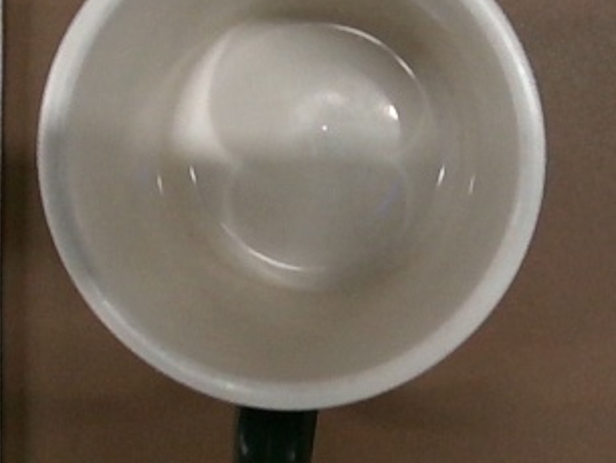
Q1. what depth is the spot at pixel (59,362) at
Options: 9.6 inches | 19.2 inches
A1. 9.6 inches

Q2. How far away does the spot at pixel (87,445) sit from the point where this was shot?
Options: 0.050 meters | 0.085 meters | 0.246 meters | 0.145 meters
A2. 0.246 meters

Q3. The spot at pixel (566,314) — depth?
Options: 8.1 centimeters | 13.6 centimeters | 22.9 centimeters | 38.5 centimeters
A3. 22.9 centimeters

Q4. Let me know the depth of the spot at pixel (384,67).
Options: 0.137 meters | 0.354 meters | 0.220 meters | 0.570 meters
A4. 0.220 meters

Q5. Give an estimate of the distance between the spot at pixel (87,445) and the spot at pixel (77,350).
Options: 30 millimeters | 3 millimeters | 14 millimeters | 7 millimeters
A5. 30 millimeters

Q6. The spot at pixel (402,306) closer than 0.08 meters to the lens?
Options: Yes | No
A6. No

